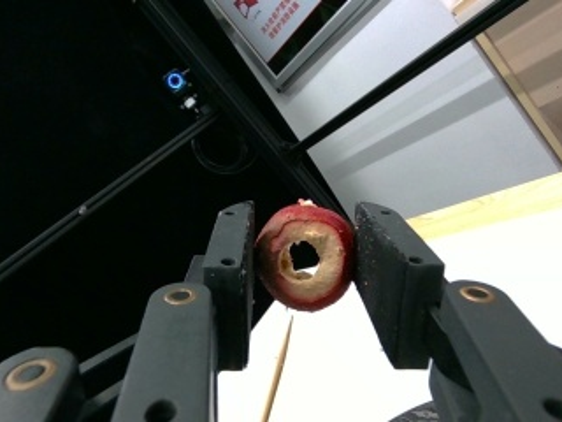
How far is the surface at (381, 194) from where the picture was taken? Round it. 1.8 m
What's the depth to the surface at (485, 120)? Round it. 1.4 m
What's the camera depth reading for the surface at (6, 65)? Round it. 1.2 m
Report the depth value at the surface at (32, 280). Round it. 1.1 m
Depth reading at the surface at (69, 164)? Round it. 1.3 m
